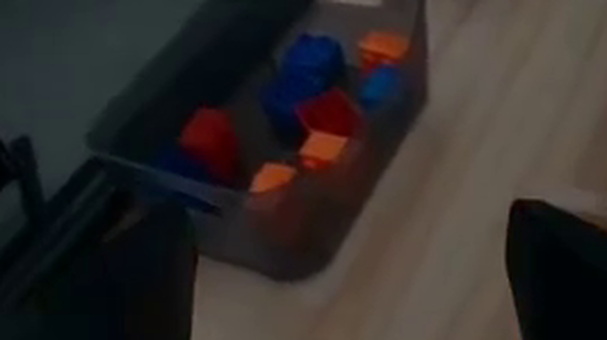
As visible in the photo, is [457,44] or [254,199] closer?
[254,199]

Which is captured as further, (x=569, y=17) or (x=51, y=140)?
(x=51, y=140)

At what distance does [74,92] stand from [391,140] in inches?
70.29

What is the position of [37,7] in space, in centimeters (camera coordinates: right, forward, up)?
(-91.7, 249.7, 55.9)

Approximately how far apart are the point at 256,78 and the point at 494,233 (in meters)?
0.22

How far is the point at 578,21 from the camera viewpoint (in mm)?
498

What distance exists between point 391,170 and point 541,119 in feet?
0.31

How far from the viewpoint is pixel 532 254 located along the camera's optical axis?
9.9 cm

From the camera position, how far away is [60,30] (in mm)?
2340

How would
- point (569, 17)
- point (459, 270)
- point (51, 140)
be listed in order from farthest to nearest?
point (51, 140), point (569, 17), point (459, 270)

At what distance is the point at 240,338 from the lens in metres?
0.39

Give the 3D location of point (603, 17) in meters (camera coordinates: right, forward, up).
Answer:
(0.204, 0.495, 0.104)

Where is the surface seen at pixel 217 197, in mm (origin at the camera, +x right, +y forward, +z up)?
(-42, 362, -13)

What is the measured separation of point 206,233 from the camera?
1.339 feet

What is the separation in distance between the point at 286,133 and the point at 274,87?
0.03 meters

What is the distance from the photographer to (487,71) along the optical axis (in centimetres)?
48.5

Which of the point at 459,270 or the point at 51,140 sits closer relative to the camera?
the point at 459,270

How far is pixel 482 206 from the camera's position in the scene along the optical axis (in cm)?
41.0

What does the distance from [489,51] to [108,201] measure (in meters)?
0.27

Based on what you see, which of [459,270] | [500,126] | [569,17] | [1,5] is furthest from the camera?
[1,5]

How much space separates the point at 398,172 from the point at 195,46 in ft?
0.51

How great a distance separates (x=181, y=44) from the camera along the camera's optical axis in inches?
18.55

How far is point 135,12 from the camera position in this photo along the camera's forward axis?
2306 mm
